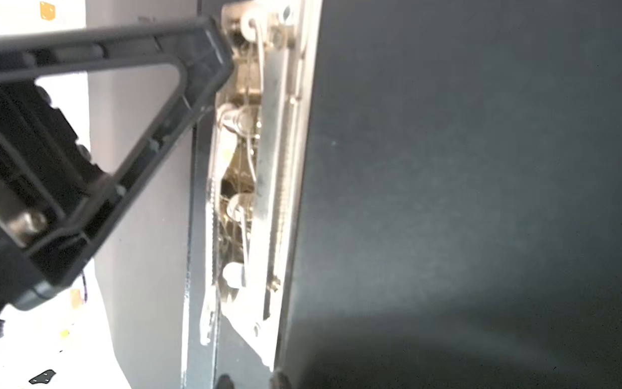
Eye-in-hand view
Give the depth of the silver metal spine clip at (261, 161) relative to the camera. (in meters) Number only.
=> 0.084
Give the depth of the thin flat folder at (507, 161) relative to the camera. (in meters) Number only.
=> 0.053
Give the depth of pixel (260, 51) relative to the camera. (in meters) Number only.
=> 0.085
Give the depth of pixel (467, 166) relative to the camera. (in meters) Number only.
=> 0.057
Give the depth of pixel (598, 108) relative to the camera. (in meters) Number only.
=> 0.047
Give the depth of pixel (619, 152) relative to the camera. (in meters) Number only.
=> 0.046
